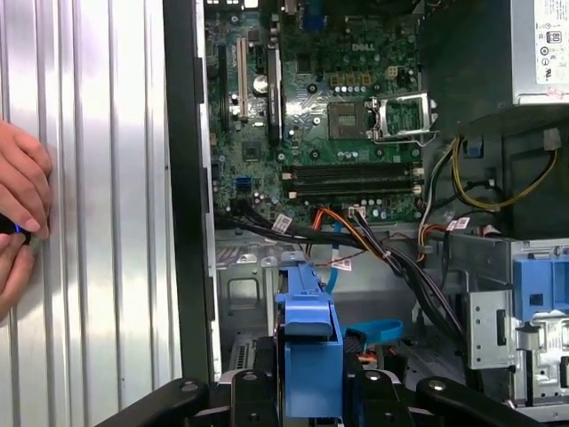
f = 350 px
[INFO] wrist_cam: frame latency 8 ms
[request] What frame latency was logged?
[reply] The logged frame latency was 8 ms.
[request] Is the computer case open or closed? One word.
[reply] Open
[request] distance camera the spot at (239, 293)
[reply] about 41.5 cm
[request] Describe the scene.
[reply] An opened desktop computer lies under the camera, showing a green motherboard, bundles of cables and blue plastic parts. To its left is a ridged, silvery metal surface, with someone's fingers at the edge of the view. Black gripper parts show at the bottom.
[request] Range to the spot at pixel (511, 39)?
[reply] about 27.2 cm
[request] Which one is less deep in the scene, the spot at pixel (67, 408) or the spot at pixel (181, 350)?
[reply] the spot at pixel (181, 350)
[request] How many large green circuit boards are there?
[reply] Just one
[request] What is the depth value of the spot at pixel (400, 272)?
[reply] about 35.2 cm
